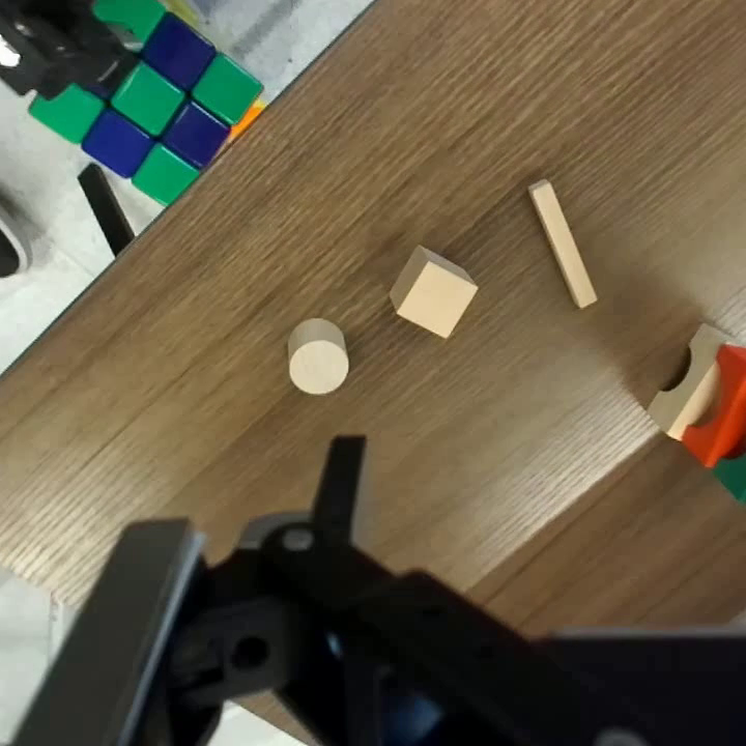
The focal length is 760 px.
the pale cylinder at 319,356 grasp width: 2.9 centimetres
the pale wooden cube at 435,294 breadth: 3.7 centimetres
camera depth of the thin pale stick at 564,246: 38.8 centimetres
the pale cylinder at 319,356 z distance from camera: 36.8 centimetres
